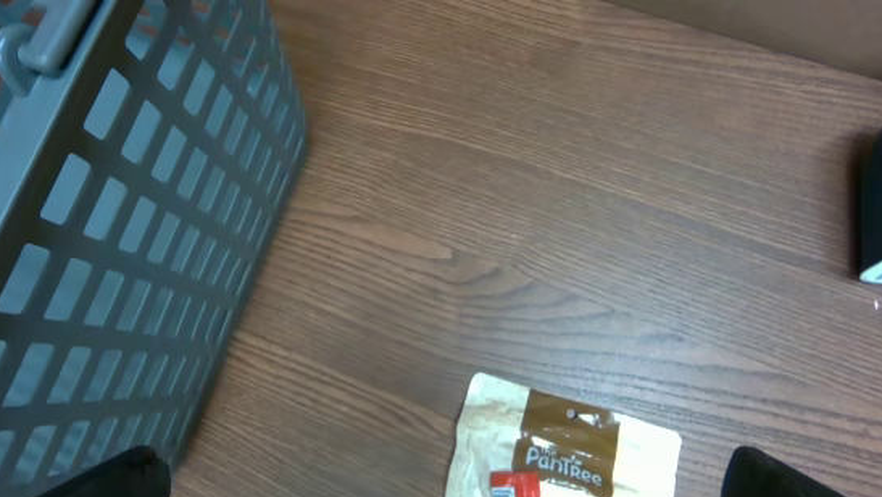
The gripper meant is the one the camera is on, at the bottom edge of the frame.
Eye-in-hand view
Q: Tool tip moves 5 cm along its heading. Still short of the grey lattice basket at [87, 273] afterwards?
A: Yep
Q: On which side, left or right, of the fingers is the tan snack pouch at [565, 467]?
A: Right
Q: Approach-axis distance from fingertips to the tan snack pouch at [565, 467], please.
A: Approximately 20.0 cm
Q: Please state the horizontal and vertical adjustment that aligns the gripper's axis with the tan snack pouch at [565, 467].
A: Right 8.9 cm, down 19.5 cm
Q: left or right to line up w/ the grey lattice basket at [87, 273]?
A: Left
